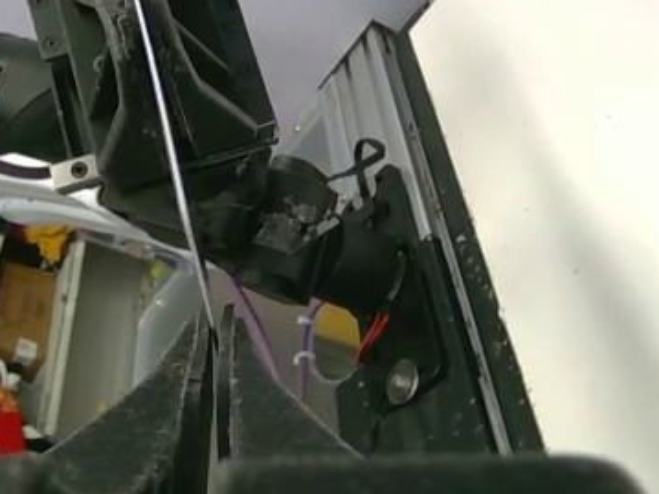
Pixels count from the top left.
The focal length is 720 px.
Work out how far the surface at (118,373) is from the surface at (52,419).
15.2 inches
Work out how much farther the surface at (437,375) lies from the camera than the surface at (175,463) does.
15.3 inches
Find the depth of the surface at (331,281).
19.5 inches
the depth at the surface at (118,373)?
100.7 inches
From the viewpoint of this shot, is the surface at (52,419) under 130 inches away?
yes
How much depth separates the surface at (424,430) from the surface at (111,329)?
85.8 inches
